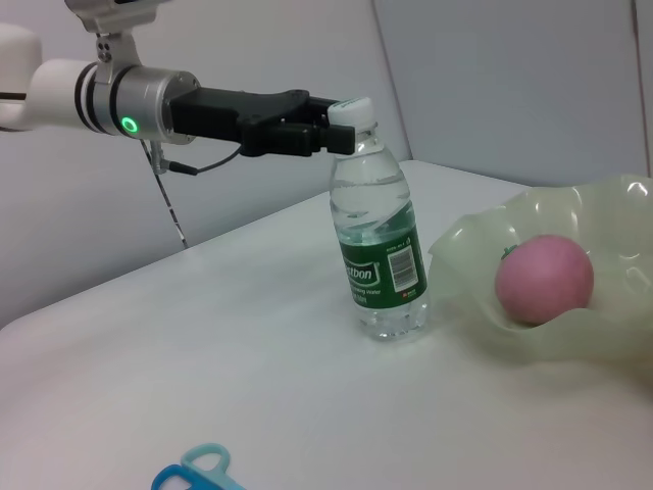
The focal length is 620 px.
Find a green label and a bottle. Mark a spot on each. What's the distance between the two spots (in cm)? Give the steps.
Green label: pixel (386, 275), depth ≈ 45.1 cm
Bottle: pixel (372, 213), depth ≈ 43.9 cm
Gap in the image plane ≈ 4.5 cm
Depth gap = 45.1 − 43.9 = 1.2 cm
Total distance = √(gap in the image plane² + depth gap²) = √(4.5² + 1.2²) = 4.7 cm
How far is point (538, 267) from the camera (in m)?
0.421
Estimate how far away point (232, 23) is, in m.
0.783
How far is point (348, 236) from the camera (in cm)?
44.7
